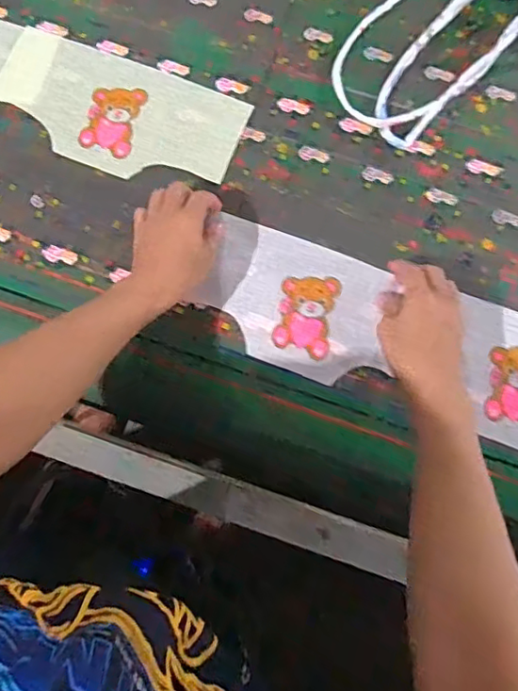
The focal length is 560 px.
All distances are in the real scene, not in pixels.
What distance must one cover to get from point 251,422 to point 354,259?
0.673ft

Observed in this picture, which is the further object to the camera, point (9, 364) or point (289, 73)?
point (289, 73)

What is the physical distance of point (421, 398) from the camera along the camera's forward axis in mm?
513

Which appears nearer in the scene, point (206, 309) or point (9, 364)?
point (9, 364)

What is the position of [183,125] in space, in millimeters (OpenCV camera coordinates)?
(-87, -250, 604)

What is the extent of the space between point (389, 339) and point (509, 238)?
0.214 m

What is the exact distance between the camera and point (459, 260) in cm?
63.1

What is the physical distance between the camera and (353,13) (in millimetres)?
638

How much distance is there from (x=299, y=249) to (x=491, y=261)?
213 millimetres

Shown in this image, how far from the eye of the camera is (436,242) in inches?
24.82

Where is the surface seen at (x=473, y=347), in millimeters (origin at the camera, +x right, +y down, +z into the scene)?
(226, -3, 625)

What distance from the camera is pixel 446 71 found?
641mm

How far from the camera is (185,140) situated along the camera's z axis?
60.2 centimetres

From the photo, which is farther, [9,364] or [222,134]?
[222,134]

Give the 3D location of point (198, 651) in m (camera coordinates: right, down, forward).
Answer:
(-0.048, 0.225, 0.472)

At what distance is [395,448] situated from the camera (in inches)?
23.62

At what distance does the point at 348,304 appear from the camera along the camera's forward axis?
2.015ft

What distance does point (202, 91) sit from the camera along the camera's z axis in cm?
61.1

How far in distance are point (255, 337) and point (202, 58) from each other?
33.4cm

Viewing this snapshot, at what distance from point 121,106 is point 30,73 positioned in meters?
0.116

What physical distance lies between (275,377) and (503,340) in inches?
9.73
